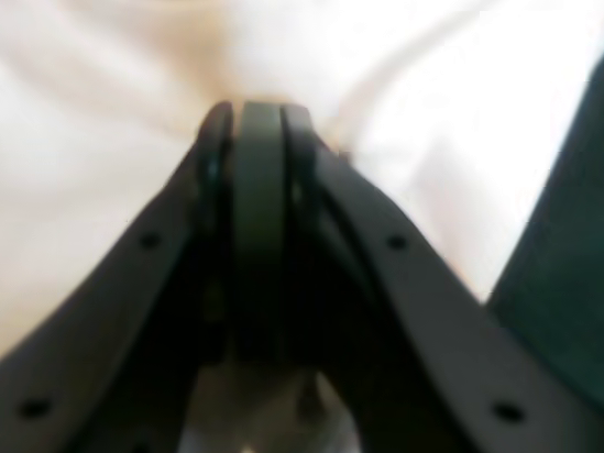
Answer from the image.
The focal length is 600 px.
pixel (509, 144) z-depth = 11.7 centimeters
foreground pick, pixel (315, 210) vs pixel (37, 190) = Pixel (315, 210)
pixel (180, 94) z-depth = 12.4 centimeters
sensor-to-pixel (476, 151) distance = 11.6 centimeters
